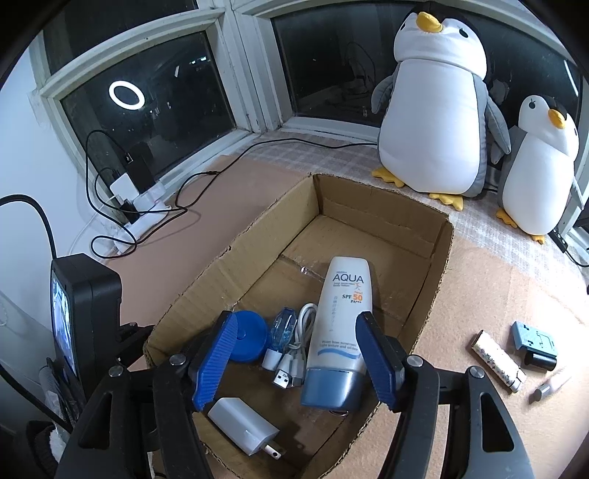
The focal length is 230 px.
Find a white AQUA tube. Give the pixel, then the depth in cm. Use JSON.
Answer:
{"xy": [341, 324], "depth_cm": 16.6}

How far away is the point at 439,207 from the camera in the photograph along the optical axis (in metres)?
0.27

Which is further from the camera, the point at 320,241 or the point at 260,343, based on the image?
the point at 320,241

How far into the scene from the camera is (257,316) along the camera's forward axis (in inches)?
7.91

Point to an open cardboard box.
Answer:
[440, 258]

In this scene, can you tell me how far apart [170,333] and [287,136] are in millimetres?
477

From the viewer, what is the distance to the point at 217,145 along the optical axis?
492 millimetres

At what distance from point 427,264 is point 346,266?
0.09 meters

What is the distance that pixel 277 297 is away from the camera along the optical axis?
0.23m

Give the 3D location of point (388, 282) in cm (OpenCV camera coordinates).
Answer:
(9.3, 2.6, 21.3)

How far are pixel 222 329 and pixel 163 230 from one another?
0.33 meters

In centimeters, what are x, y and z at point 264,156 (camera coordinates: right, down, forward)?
(-6.6, -21.0, 44.3)

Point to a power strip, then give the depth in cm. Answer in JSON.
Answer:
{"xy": [145, 217], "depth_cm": 34.5}

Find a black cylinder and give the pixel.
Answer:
[539, 359]

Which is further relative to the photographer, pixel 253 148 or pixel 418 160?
pixel 253 148

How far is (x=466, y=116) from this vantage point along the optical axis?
0.18 m

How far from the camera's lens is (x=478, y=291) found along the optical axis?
18.7 centimetres

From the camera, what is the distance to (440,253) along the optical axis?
0.595 feet

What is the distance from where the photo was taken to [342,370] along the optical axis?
14.2cm

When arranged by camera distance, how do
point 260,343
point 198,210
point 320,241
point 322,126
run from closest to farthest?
point 260,343
point 320,241
point 198,210
point 322,126

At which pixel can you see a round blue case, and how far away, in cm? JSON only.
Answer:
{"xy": [250, 335], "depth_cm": 18.9}

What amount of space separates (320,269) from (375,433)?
170mm

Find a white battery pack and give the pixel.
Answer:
(497,359)
